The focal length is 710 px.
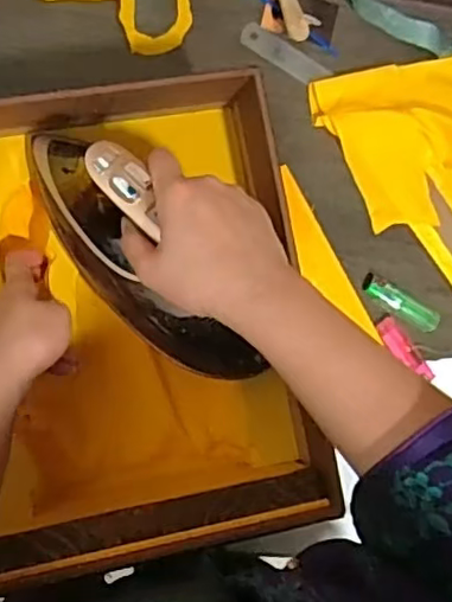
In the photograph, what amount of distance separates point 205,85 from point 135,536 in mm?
353

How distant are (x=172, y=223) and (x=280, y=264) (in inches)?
2.82

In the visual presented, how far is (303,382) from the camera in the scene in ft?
1.337

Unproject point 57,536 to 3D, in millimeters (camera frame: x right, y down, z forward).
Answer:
(-124, 174, 510)

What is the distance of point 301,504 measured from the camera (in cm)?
55.2

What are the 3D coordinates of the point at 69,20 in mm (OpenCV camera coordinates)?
(-154, -275, 689)

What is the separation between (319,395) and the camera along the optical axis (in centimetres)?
40.3

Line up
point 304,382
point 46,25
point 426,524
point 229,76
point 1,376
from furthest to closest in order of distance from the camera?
point 46,25 > point 229,76 > point 1,376 > point 304,382 > point 426,524

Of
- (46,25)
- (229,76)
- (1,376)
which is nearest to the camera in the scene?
(1,376)

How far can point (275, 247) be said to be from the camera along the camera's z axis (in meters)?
0.461

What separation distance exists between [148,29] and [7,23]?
14.0cm

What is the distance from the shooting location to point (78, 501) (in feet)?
2.012

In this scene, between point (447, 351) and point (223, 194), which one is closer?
point (223, 194)

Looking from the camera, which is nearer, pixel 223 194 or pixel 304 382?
pixel 304 382

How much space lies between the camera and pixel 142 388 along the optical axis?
2.073 feet

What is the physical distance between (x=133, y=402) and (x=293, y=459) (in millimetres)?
148

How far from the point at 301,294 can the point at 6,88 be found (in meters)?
0.426

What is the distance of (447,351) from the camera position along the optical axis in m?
0.767

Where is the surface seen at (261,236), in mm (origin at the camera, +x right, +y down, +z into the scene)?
(22, -40, 451)

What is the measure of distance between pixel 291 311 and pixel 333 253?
0.326m

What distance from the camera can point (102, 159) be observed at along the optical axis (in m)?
0.471

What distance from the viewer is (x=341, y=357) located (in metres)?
0.401

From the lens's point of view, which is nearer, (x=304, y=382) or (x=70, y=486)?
(x=304, y=382)
